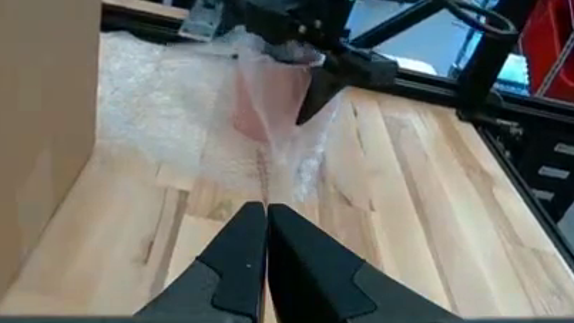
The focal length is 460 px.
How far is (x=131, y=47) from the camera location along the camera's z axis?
61.2cm

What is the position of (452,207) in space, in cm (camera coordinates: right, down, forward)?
(16.5, 4.6, 49.3)

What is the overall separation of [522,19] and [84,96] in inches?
23.10

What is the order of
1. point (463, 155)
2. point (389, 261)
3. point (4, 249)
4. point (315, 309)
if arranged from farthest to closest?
point (463, 155)
point (389, 261)
point (4, 249)
point (315, 309)

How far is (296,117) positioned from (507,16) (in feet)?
1.214

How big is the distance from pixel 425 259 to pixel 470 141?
10.75 inches

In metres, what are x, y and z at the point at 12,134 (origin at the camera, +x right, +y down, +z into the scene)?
(-0.144, -0.014, 0.225)

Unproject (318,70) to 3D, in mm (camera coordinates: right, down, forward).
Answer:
(28, -87, 442)

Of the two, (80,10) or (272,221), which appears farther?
(80,10)

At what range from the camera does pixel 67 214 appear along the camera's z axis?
1.123 ft

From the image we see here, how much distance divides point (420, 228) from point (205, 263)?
40.1 centimetres

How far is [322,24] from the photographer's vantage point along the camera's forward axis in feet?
1.376

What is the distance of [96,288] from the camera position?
298 millimetres

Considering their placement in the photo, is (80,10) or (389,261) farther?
(389,261)

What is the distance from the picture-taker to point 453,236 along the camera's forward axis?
45.0cm

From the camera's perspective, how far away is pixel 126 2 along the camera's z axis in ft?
2.501

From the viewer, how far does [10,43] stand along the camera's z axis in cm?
20.2

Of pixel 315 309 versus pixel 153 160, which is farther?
pixel 153 160

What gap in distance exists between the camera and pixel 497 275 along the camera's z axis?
1.369ft

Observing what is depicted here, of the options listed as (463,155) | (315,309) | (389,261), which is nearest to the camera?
(315,309)

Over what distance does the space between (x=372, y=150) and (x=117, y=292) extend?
34.0cm

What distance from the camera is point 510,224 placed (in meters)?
0.487

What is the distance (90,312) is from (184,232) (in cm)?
9.6
